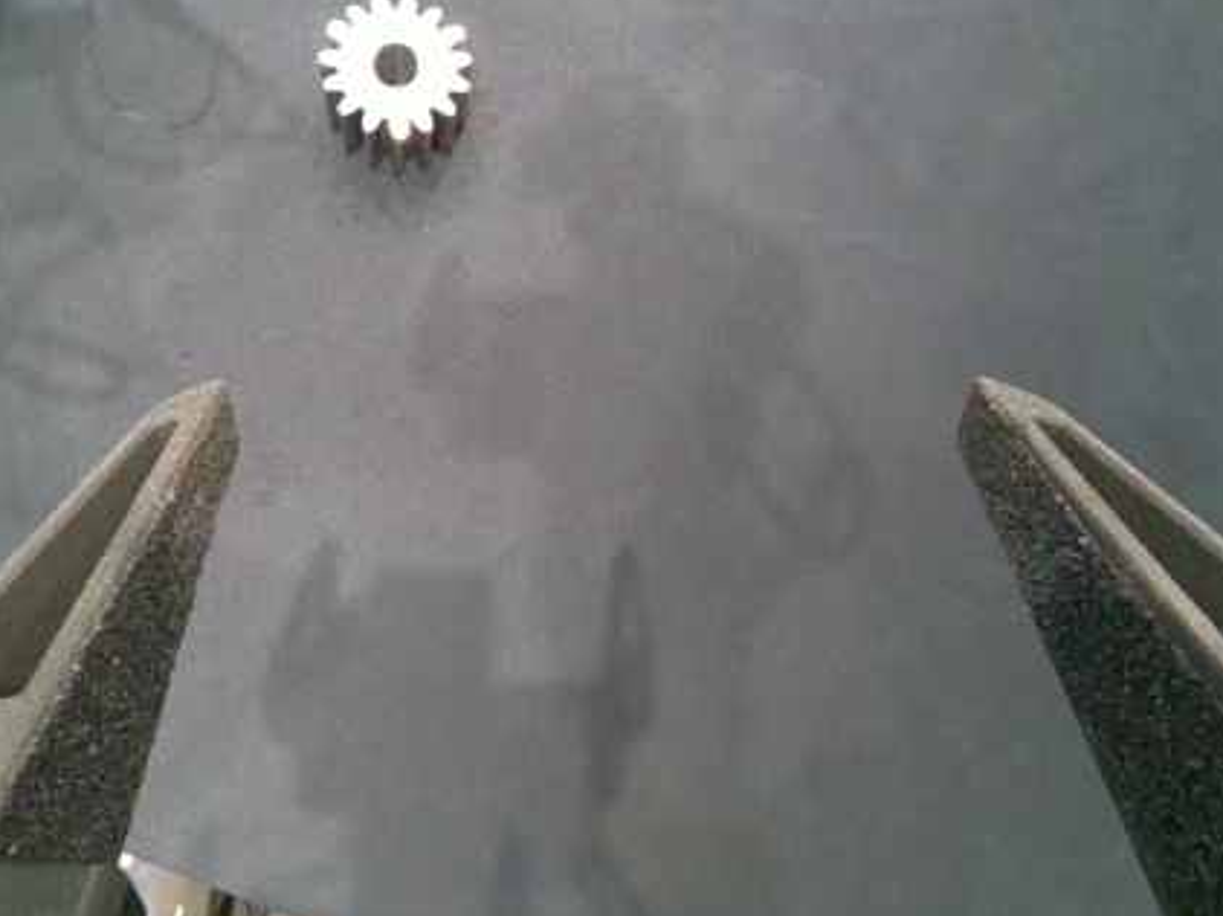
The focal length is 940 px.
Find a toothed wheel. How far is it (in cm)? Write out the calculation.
Location: (392, 65)
Opposite edges: (395, 4), (395, 172)
Size in the image = 172 − 4 = 168 px
Actual size ≈ 5.4 cm
Depth = focal length × actual size / size in the image = 940 × 5.4 / 168 = 30.2 cm
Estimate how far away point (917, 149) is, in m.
0.355
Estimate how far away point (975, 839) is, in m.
0.332
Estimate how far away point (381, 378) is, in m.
0.328
